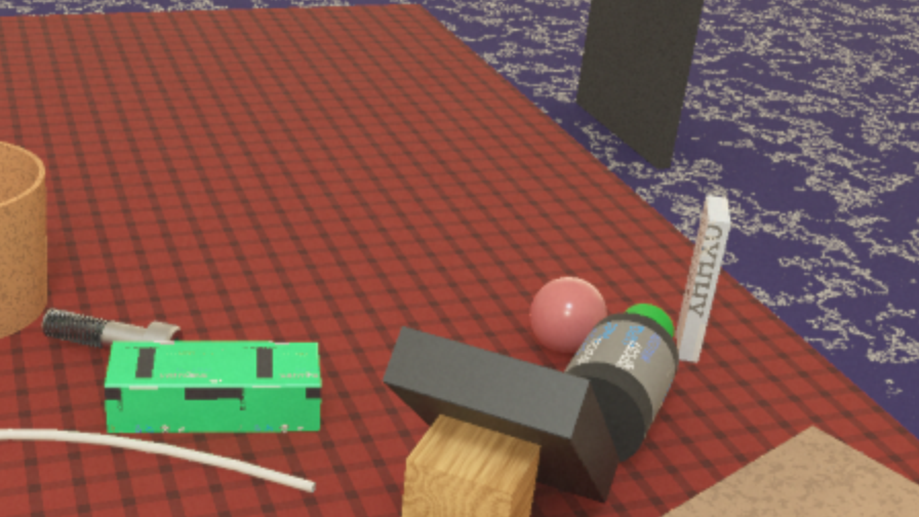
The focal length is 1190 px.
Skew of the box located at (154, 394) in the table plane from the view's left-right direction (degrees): 8
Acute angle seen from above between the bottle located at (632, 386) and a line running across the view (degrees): 68
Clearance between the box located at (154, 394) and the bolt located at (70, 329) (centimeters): 0.7
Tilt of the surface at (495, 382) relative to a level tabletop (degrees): 45
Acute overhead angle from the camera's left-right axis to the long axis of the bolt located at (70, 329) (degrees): 13
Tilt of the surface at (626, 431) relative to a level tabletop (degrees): 90
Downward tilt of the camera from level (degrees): 27
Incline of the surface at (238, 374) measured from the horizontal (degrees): 1
